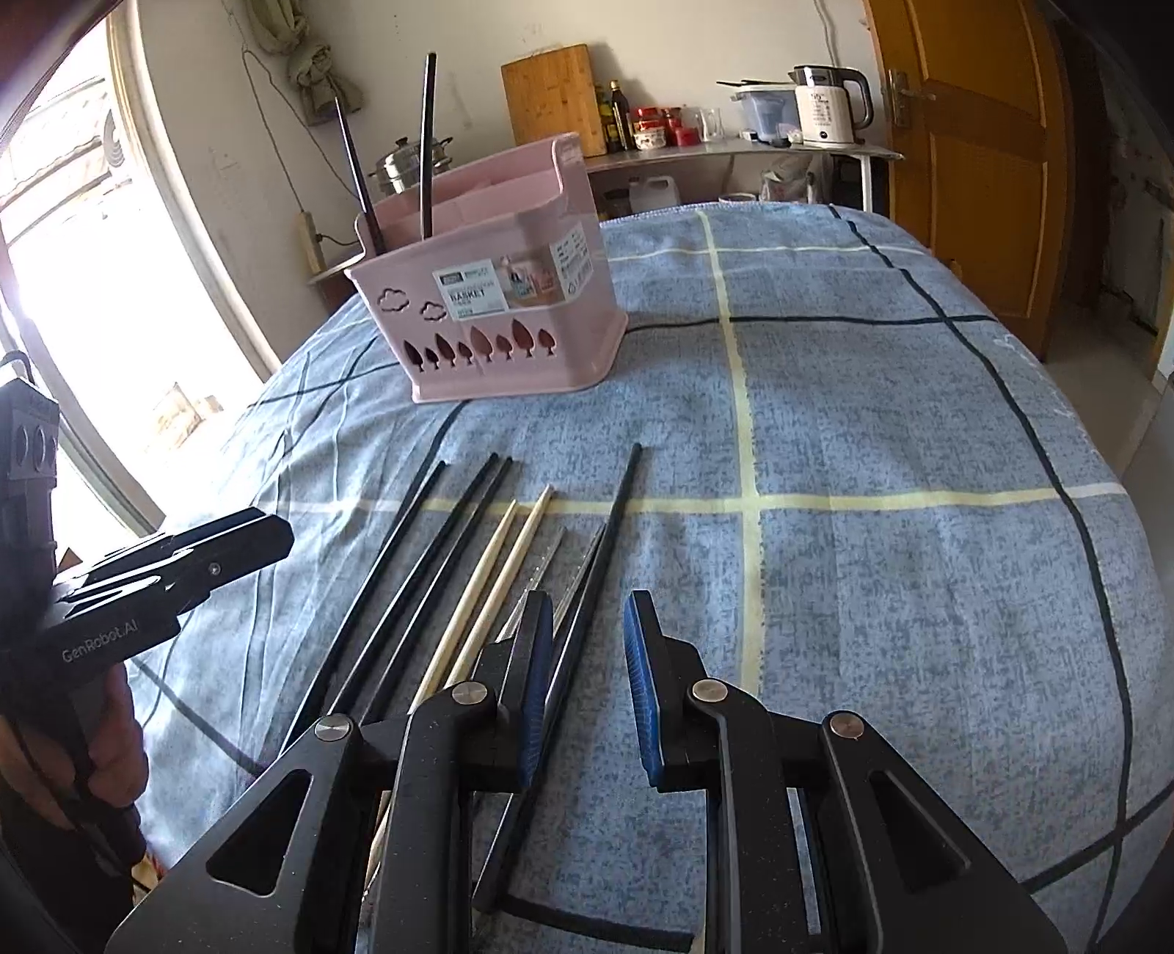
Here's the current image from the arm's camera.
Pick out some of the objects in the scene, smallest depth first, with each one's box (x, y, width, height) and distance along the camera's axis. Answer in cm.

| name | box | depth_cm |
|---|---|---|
| black chopstick | [473, 443, 169, 470] | 10.0 |
| light wooden chopstick | [445, 484, 108, 204] | 15.1 |
| light wooden chopstick | [409, 500, 109, 212] | 15.5 |
| pink plastic basket | [348, 134, 279, 268] | 21.9 |
| clear drinking glass | [699, 109, 25, 33] | 102.9 |
| red lidded jar | [632, 106, 36, 44] | 105.2 |
| stainless steel pot | [371, 137, 82, 59] | 105.4 |
| clear plastic container | [629, 175, 53, 39] | 119.5 |

